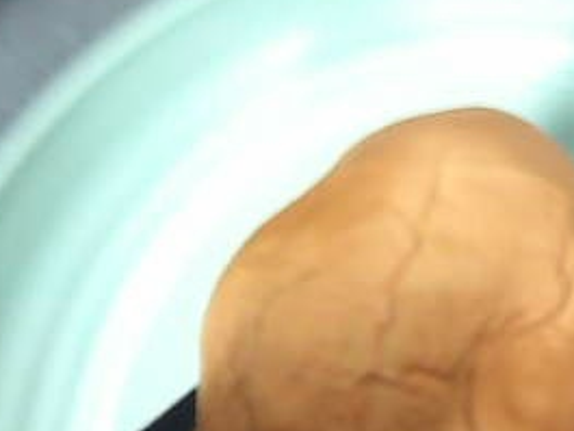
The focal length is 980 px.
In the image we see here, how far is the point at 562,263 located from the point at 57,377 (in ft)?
0.394

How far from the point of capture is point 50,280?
19.0 cm

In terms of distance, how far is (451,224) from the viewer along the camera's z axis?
0.325 feet

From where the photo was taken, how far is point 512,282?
0.096 metres

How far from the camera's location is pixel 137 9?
0.690 feet

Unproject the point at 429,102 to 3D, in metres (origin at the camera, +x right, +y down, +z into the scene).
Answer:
(0.026, -0.020, 0.175)

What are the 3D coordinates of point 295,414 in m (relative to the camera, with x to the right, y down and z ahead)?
(0.001, 0.019, 0.095)

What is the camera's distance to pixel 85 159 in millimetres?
186

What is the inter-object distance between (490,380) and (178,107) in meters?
0.106

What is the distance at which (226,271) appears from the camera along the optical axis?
0.107m

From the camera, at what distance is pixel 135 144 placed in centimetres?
18.6

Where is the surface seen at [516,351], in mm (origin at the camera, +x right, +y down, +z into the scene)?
(22, 13, 94)

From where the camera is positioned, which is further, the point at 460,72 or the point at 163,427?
the point at 460,72

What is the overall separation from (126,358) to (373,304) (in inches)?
4.04

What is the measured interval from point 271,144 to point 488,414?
99mm

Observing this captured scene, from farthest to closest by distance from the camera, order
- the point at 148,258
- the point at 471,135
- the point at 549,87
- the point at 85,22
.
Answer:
the point at 85,22
the point at 148,258
the point at 549,87
the point at 471,135

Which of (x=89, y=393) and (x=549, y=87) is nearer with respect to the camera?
(x=549, y=87)

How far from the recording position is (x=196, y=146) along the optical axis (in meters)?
0.187

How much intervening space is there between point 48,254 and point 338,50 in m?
0.066

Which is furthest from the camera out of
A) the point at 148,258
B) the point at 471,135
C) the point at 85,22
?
the point at 85,22

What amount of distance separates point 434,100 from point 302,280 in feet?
0.276

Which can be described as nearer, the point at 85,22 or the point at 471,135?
the point at 471,135

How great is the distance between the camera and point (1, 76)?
220 millimetres
